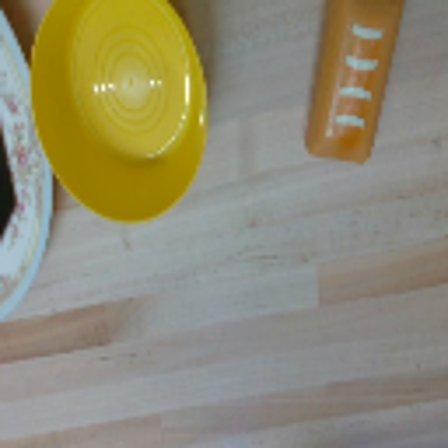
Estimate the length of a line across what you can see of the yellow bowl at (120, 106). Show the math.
Actual span ≈ 10.9 cm
Edges: (33, 112), (204, 112)
Span in the image = 204 − 33 = 171 px
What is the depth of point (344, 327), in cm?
38.4
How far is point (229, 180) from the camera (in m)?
0.333
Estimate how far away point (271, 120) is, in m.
0.318
